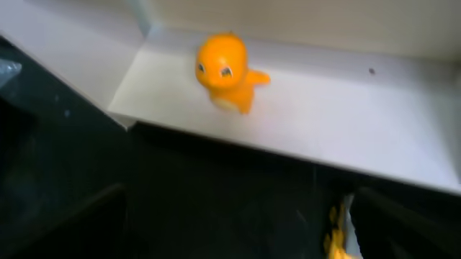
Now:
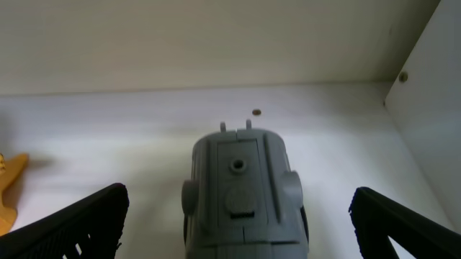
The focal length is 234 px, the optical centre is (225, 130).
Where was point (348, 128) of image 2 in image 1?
[424, 91]
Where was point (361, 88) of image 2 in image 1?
[443, 68]
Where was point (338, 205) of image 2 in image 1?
[405, 126]
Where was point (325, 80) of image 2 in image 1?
[422, 58]
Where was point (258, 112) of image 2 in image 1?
[373, 71]
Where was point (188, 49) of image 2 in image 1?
[345, 28]
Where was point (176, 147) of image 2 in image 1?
[325, 83]
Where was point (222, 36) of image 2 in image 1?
[370, 25]
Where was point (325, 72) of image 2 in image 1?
[424, 54]
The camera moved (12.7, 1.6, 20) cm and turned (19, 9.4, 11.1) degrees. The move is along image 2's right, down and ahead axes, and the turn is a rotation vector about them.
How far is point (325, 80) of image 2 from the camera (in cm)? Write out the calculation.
Same point in image 1: (422, 58)
Lens distortion: small
Without the rotation = (422, 58) rotated by (-19, -9.4, -11.1) degrees = (347, 114)
Disparity in y = 114 - 80 = 34 px
Pixels from centre = 114 - 130 = -16 px
Depth = (focal length × move down - pixels from centre × move ahead) / disparity = (234 × 1.6 - (-16) × 20) / 34 = (374.4 - (-320)) / 34 = 694.4 / 34 = 20.4 cm
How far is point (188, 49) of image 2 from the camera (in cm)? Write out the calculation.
Same point in image 1: (345, 28)
Lens distortion: small
Without the rotation = (345, 28) rotated by (-19, -9.4, -11.1) degrees = (280, 100)
Disparity in x = 280 - 188 = 92 px
Pixels from centre = 280 - 225 = 55 px
Depth = (focal length × move right - pixels from centre × move ahead) / disparity = (234 × 12.7 - 55 × 20) / 92 = (2971.8 - 1100) / 92 = 1871.8 / 92 = 20.3 cm
